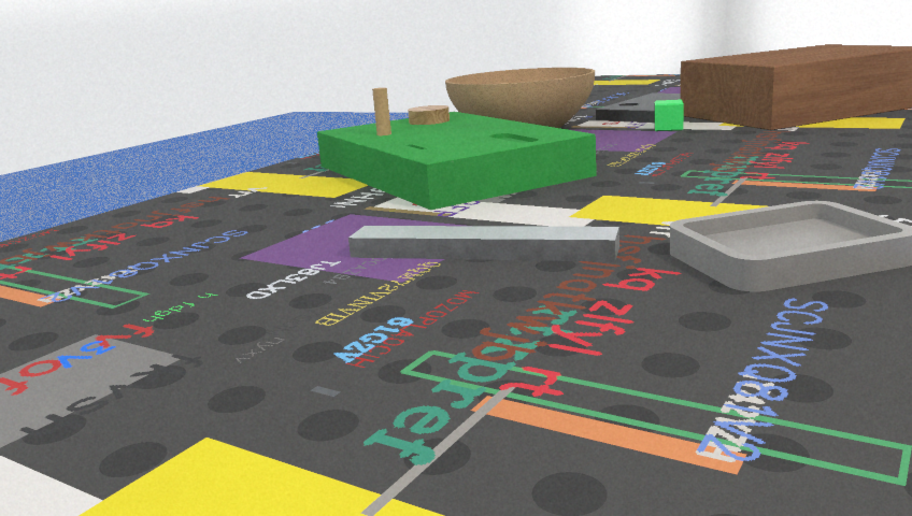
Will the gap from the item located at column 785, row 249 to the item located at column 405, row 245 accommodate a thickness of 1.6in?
nope
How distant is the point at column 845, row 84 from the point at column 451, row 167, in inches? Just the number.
16.1
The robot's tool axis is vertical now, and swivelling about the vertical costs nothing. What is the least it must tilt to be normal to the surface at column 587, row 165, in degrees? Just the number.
90
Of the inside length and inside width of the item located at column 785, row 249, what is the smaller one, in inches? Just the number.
2.3
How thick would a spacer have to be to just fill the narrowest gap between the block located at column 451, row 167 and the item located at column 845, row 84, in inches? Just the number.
8.3
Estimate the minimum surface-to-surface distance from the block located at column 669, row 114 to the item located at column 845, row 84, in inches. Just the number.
1.4
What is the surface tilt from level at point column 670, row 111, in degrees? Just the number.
90
